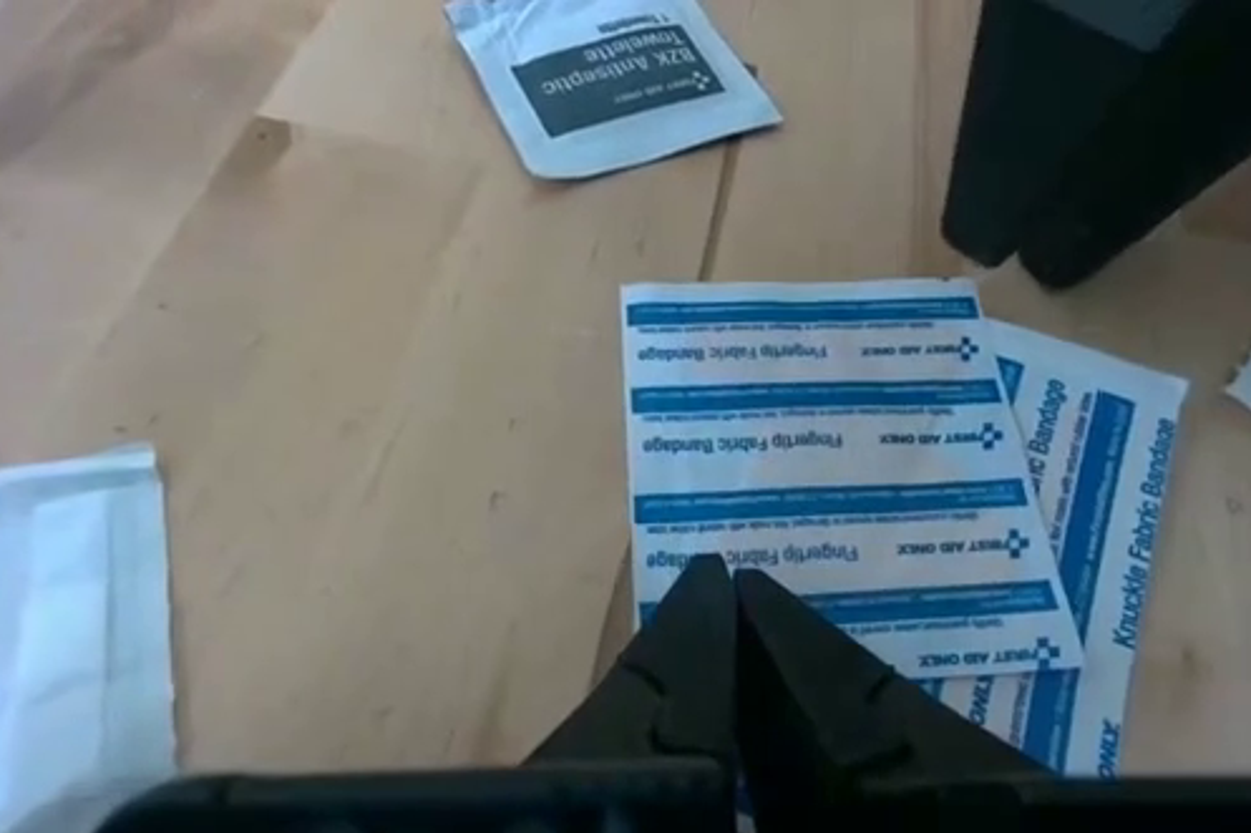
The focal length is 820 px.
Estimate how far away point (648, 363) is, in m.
0.13
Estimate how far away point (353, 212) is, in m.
0.14
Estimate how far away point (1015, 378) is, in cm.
13.3
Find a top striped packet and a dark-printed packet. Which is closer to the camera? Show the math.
Top striped packet: pixel (738, 544), depth ≈ 11.6 cm
Dark-printed packet: pixel (605, 74), depth ≈ 15.6 cm
Compare the depths: 11.6 < 15.6
Closer to the camera: top striped packet
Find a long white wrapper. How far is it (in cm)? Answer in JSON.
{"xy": [69, 658], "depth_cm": 10.0}
